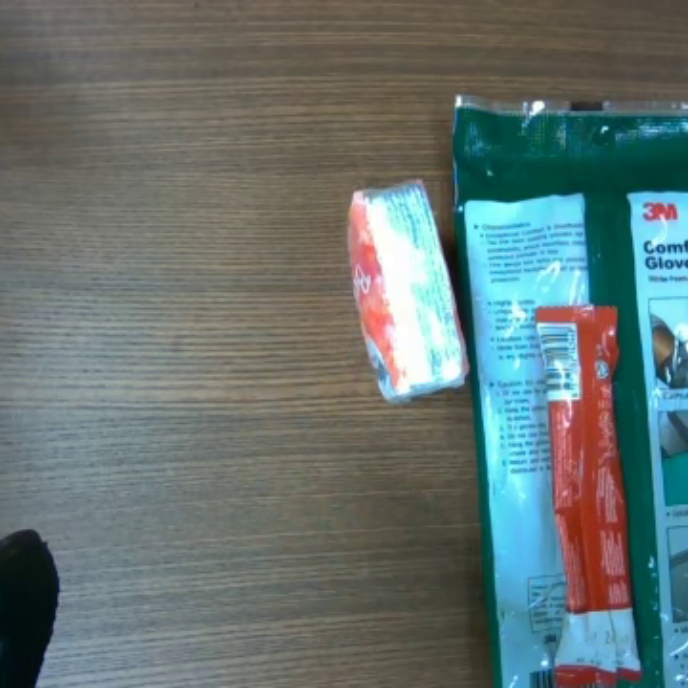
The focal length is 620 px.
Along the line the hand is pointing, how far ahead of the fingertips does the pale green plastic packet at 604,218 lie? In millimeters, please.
About 189 millimeters

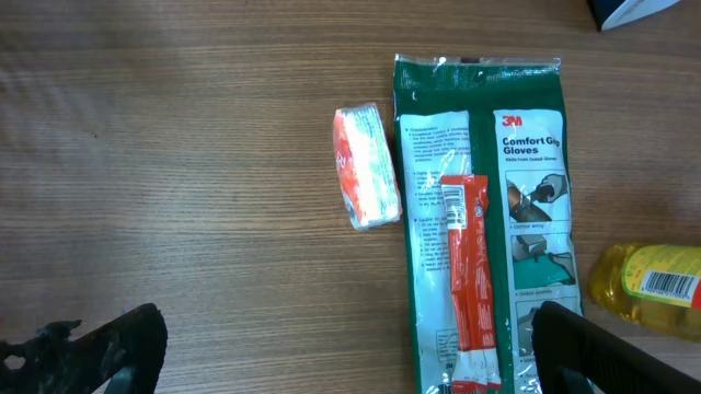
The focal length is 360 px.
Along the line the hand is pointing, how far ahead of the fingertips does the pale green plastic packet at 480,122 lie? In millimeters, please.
About 191 millimeters

